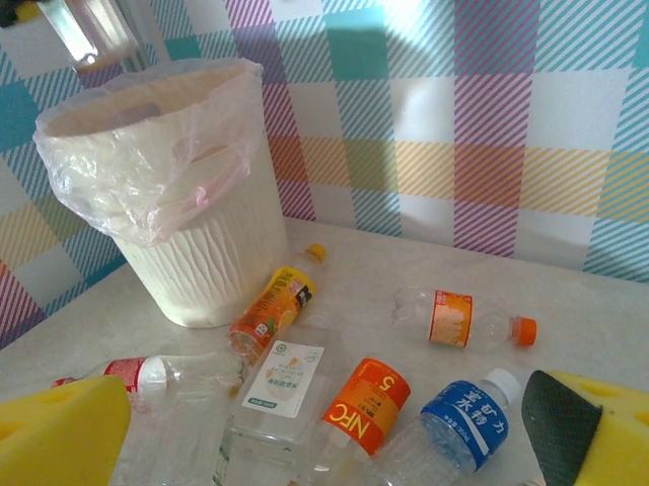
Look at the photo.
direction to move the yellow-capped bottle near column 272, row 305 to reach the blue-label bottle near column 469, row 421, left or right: right
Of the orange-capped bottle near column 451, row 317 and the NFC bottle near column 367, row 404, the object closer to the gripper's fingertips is the NFC bottle.
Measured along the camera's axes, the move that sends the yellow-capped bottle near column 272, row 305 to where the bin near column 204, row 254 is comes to 8.2 cm to the left, 6.4 cm up and 1.1 cm back.
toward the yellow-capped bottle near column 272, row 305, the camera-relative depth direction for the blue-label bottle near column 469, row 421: farther
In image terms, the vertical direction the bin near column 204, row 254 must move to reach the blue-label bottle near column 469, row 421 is down.
